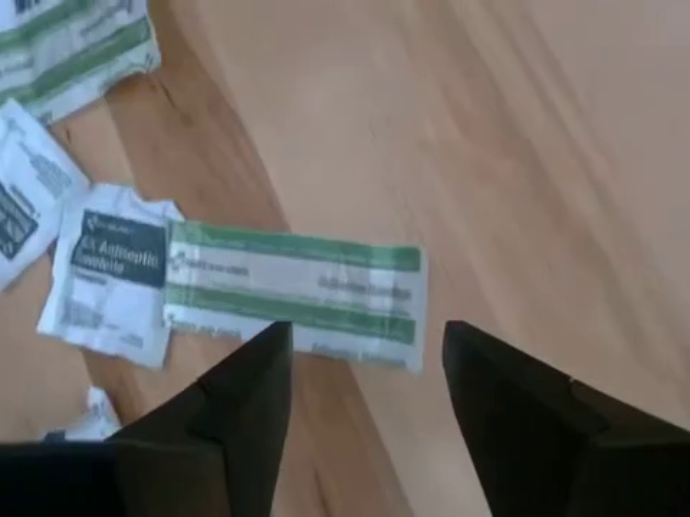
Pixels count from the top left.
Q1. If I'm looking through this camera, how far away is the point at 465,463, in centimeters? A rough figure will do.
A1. 13 centimeters.

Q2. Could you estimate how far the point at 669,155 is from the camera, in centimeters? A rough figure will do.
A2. 12 centimeters.

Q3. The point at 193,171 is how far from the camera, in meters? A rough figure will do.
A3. 0.15 meters.

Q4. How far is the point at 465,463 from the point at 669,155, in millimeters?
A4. 98 millimeters.

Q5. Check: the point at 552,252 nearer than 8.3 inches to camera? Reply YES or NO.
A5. YES.

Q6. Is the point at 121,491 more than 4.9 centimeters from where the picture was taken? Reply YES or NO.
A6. NO.

